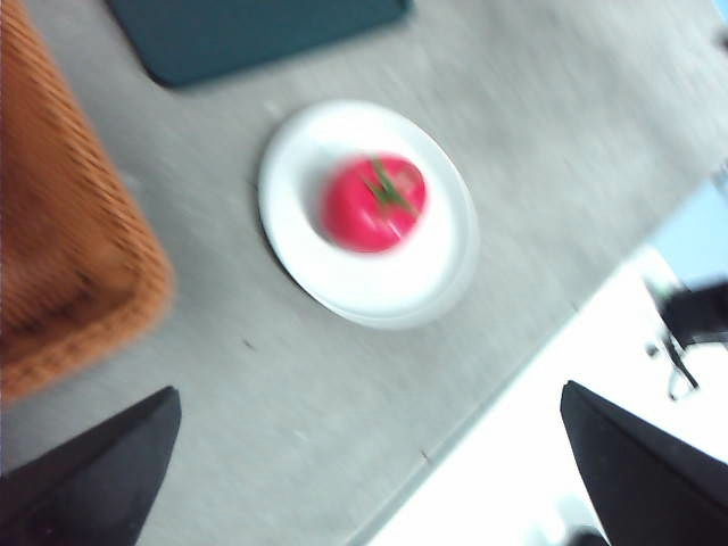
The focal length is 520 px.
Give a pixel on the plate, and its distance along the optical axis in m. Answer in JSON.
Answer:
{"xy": [438, 286], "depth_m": 0.429}

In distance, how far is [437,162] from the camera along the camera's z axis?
1.493ft

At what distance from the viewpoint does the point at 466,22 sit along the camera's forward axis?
54.1 cm

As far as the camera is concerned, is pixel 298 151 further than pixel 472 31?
No

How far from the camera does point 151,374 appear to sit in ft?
1.066

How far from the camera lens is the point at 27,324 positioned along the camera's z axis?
0.968 feet

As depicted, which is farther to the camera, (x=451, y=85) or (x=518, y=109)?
(x=518, y=109)

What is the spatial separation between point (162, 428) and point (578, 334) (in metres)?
0.454

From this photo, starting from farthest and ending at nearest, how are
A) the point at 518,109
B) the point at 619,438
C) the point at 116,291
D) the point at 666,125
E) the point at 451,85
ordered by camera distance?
the point at 666,125 → the point at 518,109 → the point at 451,85 → the point at 116,291 → the point at 619,438

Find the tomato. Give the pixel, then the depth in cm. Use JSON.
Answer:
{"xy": [374, 205], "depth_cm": 35.9}

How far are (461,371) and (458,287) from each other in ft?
0.236

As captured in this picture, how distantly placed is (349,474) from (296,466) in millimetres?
40

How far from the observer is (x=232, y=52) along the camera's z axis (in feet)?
1.313

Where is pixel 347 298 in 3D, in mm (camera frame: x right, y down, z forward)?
(-19, 19, 394)

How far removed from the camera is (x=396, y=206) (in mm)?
365

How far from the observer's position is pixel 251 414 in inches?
13.60

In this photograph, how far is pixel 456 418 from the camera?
0.414 meters

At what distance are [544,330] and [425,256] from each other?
5.47 inches

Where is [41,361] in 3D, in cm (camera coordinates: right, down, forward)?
(-15.8, 4.2, 24.9)
